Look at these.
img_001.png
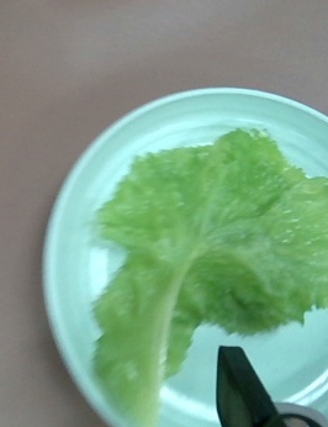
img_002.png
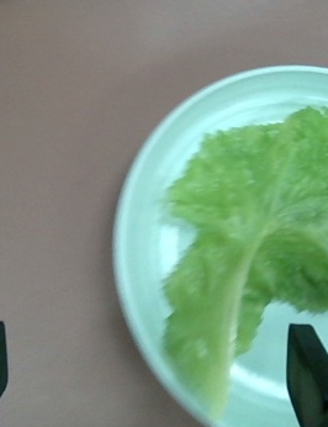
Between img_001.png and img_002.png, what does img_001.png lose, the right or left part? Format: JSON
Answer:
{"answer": "left"}
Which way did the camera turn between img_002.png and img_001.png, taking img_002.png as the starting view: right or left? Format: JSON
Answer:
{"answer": "right"}
